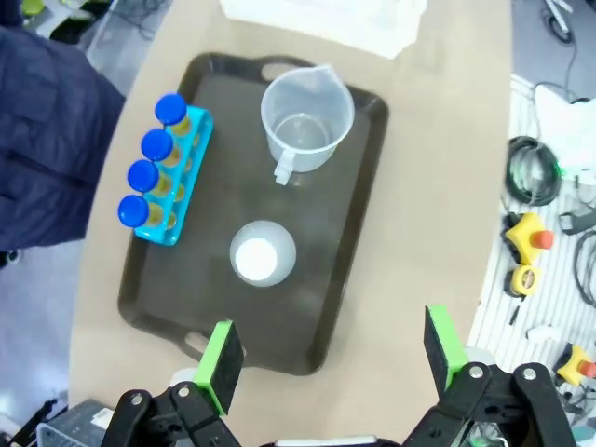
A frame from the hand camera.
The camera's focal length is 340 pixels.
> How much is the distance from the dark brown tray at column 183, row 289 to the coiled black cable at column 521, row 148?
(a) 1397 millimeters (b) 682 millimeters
b
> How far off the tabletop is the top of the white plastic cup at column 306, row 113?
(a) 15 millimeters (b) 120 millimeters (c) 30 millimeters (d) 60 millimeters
b
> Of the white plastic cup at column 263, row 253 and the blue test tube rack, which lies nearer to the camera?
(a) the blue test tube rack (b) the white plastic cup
b
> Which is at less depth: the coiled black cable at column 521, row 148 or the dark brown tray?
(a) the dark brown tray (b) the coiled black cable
a
